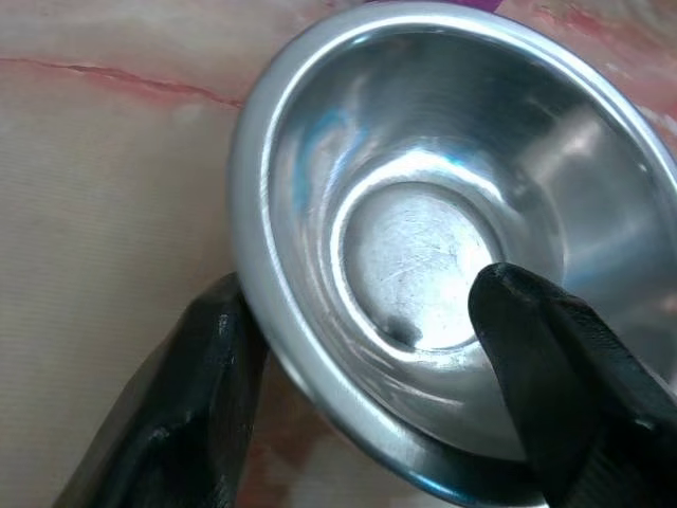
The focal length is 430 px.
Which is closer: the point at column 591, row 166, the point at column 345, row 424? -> It's the point at column 345, row 424.
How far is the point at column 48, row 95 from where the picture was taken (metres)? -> Somewhere near 0.119 meters.
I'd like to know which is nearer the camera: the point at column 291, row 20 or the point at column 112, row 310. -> the point at column 112, row 310
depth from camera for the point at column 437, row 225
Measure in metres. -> Roughly 0.137 meters from the viewpoint.
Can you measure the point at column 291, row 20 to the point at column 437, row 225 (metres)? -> Estimated: 0.099 meters.
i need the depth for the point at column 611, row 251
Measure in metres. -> I'd estimate 0.129 meters.
